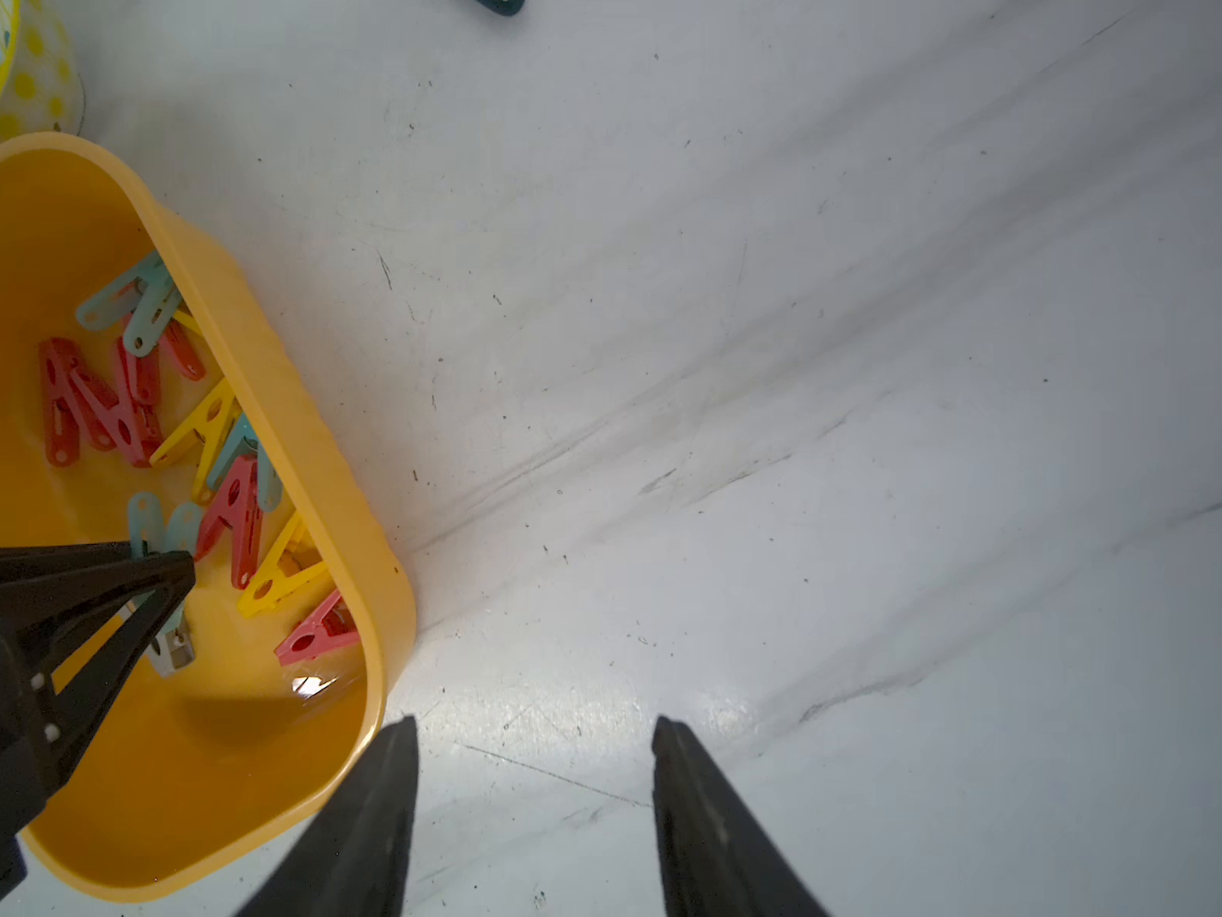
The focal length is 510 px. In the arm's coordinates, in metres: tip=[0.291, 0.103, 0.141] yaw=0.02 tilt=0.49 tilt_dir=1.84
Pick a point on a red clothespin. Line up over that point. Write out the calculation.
Red clothespin: at (235, 510)
Where the gripper would land: (581, 587)
Gap right in the image ≈ -0.151 m
Gap up in the image ≈ 0.029 m
Image right, in the arm's axes = (cos(yaw), sin(yaw)) = (cos(0.02), sin(0.02)) = (1.000, 0.020)
Image up, in the arm's axes = (-sin(yaw), cos(yaw)) = (-0.020, 1.000)
Move = gap right · image right + gap up · image up = -0.151 · (1.000, 0.020) + 0.029 · (-0.020, 1.000) = (-0.152, 0.026) m
Goal = tip + move = (0.291, 0.103) + (-0.152, 0.026) = (0.139, 0.129) m
Distance to move = √((-0.152)² + 0.026²) = 0.154 m
Already lined up (within 0.02 m)? 0.154 ≥ 0.02, so no
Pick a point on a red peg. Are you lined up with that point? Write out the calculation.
Red peg: at (67, 415)
Where the gripper would land: (581, 587)
Gap right in the image ≈ -0.249 m
Gap up in the image ≈ 0.069 m
Image right, in the arm's axes = (cos(yaw), sin(yaw)) = (cos(0.02), sin(0.02)) = (1.000, 0.020)
Image up, in the arm's axes = (-sin(yaw), cos(yaw)) = (-0.020, 1.000)
Move = gap right · image right + gap up · image up = -0.249 · (1.000, 0.020) + 0.069 · (-0.020, 1.000) = (-0.250, 0.064) m
Goal = tip + move = (0.291, 0.103) + (-0.250, 0.064) = (0.041, 0.167) m
Distance to move = √((-0.250)² + 0.064²) = 0.258 m
Lined up (within 0.02 m)? 0.258 ≥ 0.02, so no
